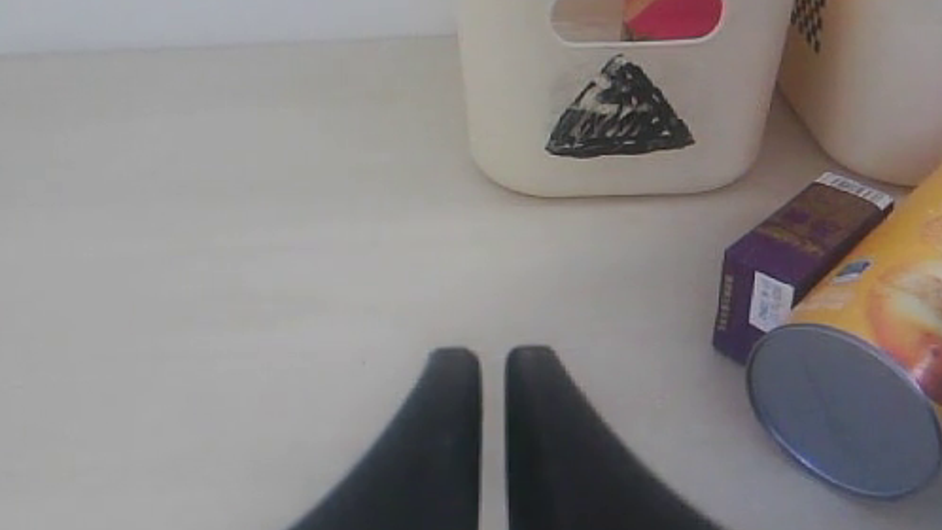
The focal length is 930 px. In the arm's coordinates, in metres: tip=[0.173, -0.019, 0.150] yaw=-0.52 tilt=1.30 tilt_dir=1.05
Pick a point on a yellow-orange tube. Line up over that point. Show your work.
Yellow-orange tube: at (925, 317)
Spot straight below the gripper: below the picture
Gap right in the picture ≈ 0.143 m
Gap up in the picture ≈ 0.153 m
Picture right, in the arm's axes = (cos(yaw), sin(yaw)) = (cos(-0.52), sin(-0.52)) = (0.868, -0.497)
Picture up, in the arm's axes = (-sin(yaw), cos(yaw)) = (0.497, 0.868)
Move = gap right × picture right + gap up × picture up = 0.143 × (0.868, -0.497) + 0.153 × (0.497, 0.868) = (0.200, 0.062) m
New position = tip + move = (0.173, -0.019) + (0.200, 0.062) = (0.373, 0.043) m
Distance to move = √(0.200² + 0.062²) = 0.209 m
Lined up already (within 0.02 m)? 0.209 ≥ 0.02, so no
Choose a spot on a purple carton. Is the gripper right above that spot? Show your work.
Purple carton: at (791, 260)
Spot straight below the gripper: below the picture
Gap right in the picture ≈ 0.113 m
Gap up in the picture ≈ 0.201 m
Picture right, in the arm's axes = (cos(yaw), sin(yaw)) = (cos(-0.52), sin(-0.52)) = (0.868, -0.497)
Picture up, in the arm's axes = (-sin(yaw), cos(yaw)) = (0.497, 0.868)
Move = gap right × picture right + gap up × picture up = 0.113 × (0.868, -0.497) + 0.201 × (0.497, 0.868) = (0.198, 0.118) m
New position = tip + move = (0.173, -0.019) + (0.198, 0.118) = (0.371, 0.099) m
Distance to move = √(0.198² + 0.118²) = 0.230 m
Lined up (within 0.02 m)? 0.230 ≥ 0.02, so no
